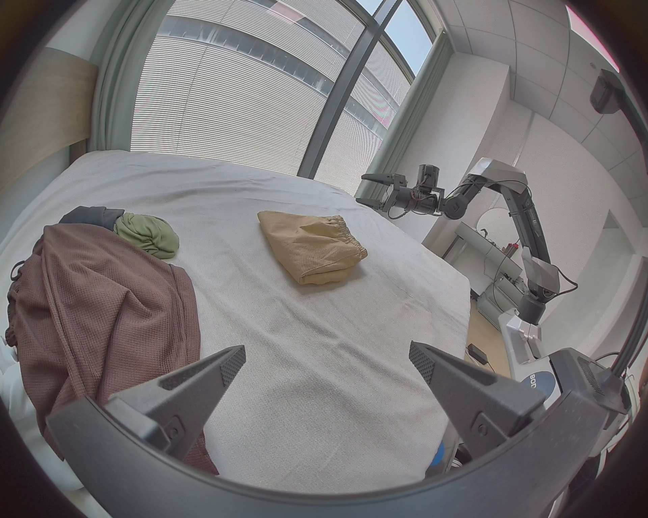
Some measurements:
The camera is separated from point 335,106 by 45.5 inches.
The vector from point 300,303 to point 445,324 has a length of 16.9 inches.
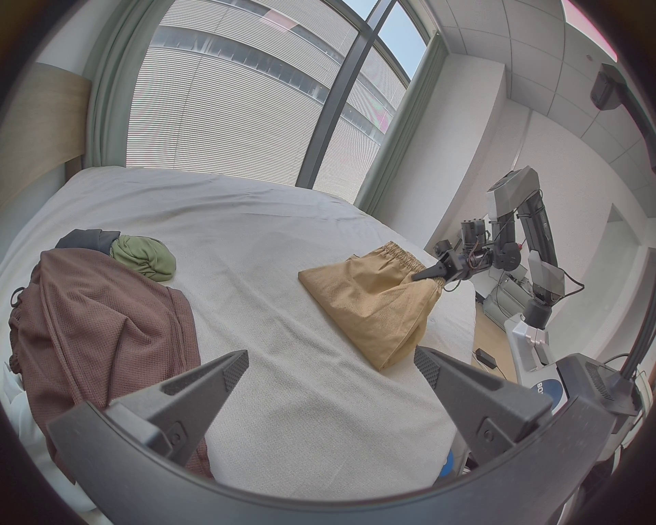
The camera is separated from point 405,358 by 11.8 inches.
The vector from point 288,412 to point 193,153 has a length of 53.4 inches.
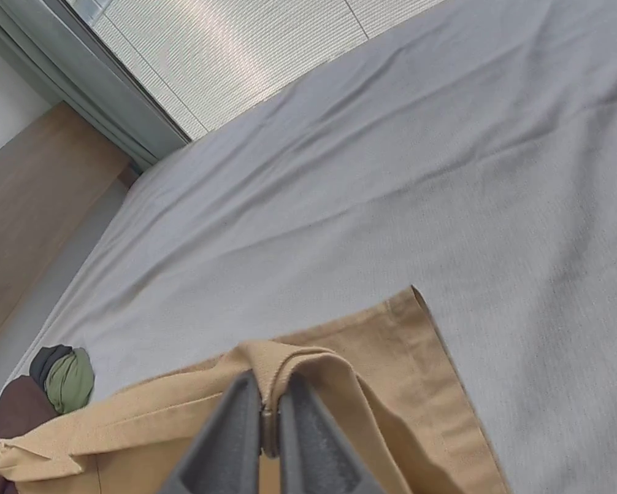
The camera is separated from point 455,257 by 9.8 inches.
The vector from point 455,257 to point 42,218 has a length of 46.2 inches.
